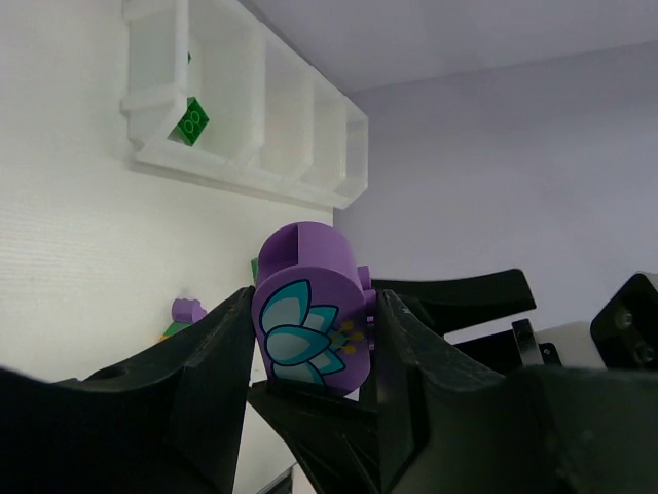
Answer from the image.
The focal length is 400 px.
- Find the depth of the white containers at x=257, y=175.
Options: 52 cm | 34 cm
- 52 cm
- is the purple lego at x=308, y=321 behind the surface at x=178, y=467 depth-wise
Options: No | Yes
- Yes
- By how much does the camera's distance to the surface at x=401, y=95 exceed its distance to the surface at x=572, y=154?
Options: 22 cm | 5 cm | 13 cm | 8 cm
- 13 cm
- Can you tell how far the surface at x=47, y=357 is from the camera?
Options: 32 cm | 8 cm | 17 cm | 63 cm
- 32 cm
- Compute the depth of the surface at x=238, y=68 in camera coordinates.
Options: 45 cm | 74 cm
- 45 cm
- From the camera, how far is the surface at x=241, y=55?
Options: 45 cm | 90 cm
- 45 cm
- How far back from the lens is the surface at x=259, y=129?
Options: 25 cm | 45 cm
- 45 cm
